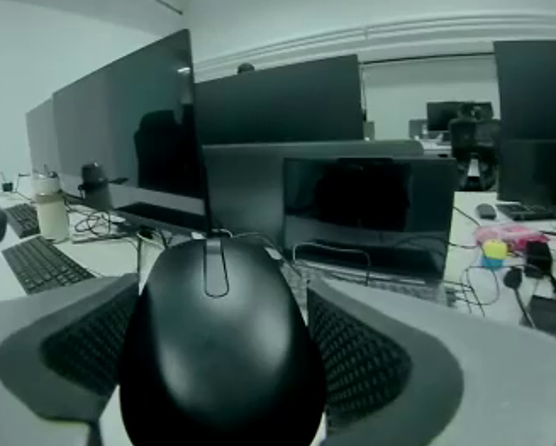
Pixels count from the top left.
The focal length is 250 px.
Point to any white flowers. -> Not in view.
